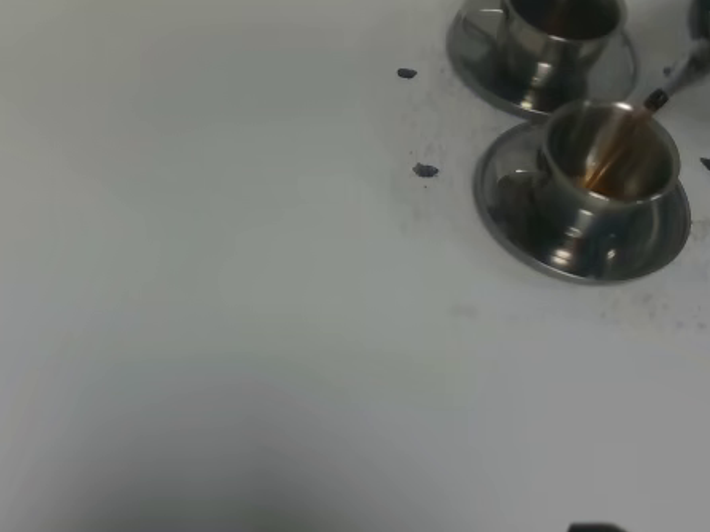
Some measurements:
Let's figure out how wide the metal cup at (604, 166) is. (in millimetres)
54
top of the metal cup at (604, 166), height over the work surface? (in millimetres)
42
